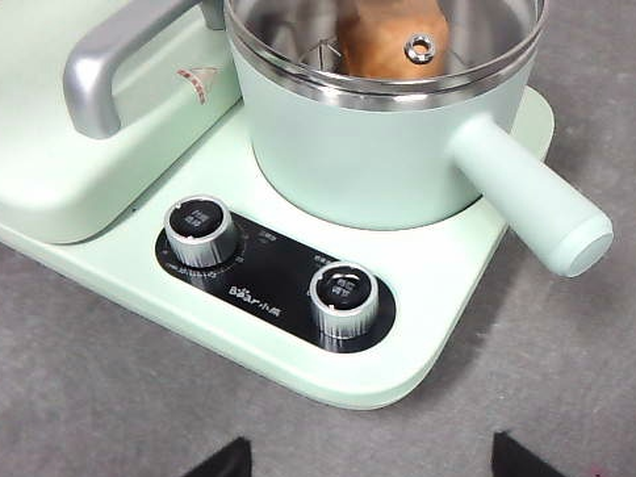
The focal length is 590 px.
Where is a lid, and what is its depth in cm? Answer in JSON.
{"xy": [347, 53], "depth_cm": 31.5}
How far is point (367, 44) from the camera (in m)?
0.294
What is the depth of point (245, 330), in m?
0.288
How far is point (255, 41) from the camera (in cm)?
26.2
